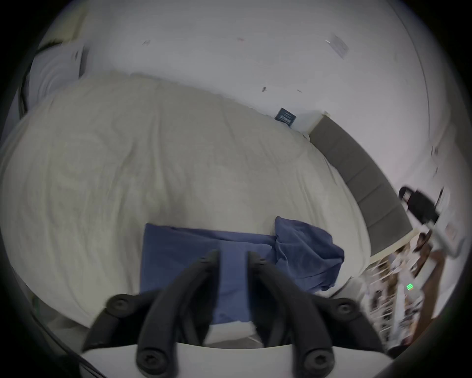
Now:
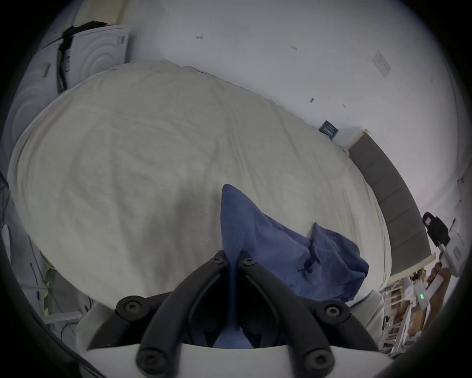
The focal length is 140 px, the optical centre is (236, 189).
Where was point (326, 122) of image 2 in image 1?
[282, 109]
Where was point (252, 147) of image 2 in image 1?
[175, 142]
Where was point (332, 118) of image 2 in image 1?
[288, 106]
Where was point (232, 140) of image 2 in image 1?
[153, 138]
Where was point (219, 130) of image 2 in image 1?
[141, 131]
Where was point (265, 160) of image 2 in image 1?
[189, 154]
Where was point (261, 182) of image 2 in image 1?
[177, 177]
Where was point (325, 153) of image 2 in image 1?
[276, 139]
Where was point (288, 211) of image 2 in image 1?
[213, 205]
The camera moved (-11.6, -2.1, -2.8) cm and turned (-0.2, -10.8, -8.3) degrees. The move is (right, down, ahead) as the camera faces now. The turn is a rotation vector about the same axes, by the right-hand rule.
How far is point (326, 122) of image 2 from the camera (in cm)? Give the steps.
Same point in image 1: (282, 109)
Lens distortion: too large to triangulate
Depth ≈ 97.5 cm
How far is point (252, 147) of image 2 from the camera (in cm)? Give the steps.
Same point in image 1: (175, 142)
Lens distortion: too large to triangulate
Depth ≈ 36.7 cm
